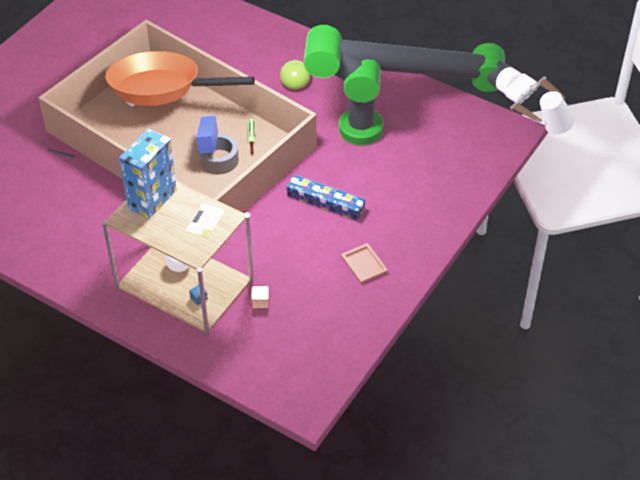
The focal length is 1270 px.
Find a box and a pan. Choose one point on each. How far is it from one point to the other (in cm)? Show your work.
Box: pixel (326, 197), depth ≈ 315.1 cm
Pan: pixel (160, 78), depth ≈ 337.1 cm
Difference in the image plane ≈ 54.7 cm
Depth difference = 337.1 - 315.1 = 22.0 cm
Distance = √(difference in the image plane² + depth difference²) = √(54.7² + 22.0²) = 59.0 cm
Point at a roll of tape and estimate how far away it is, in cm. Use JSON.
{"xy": [222, 162], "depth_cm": 321.9}
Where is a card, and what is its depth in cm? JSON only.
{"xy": [205, 220], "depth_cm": 283.9}
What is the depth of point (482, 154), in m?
3.299
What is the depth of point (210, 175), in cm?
324.9
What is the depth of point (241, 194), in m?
3.118
